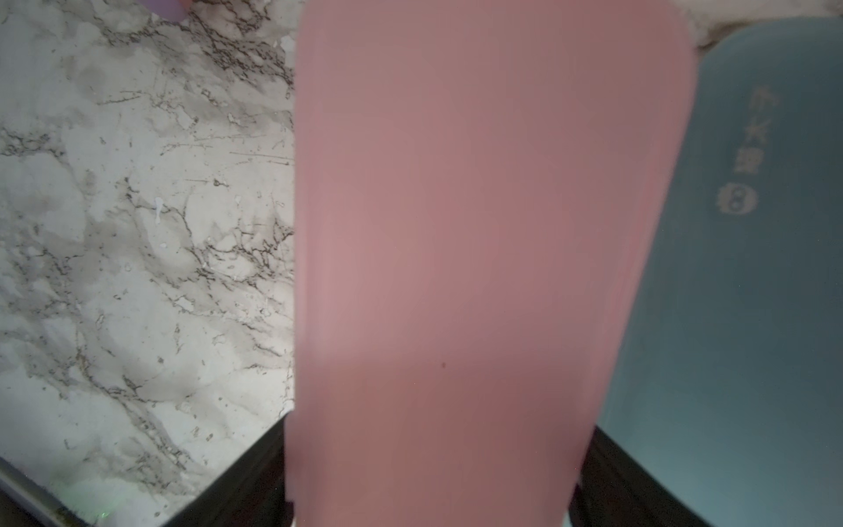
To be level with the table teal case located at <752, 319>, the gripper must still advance 25 millimeters.
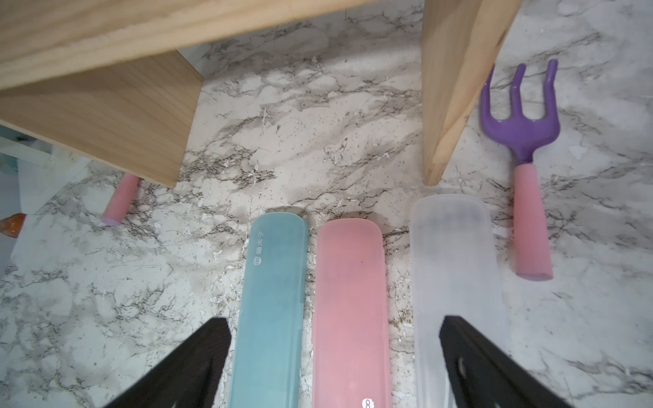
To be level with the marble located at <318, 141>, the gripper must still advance 258 millimeters.
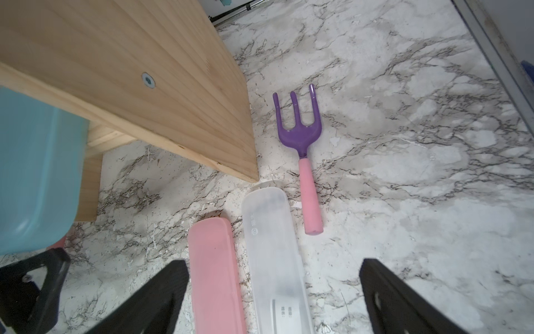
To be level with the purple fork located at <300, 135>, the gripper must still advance 227 millimeters.
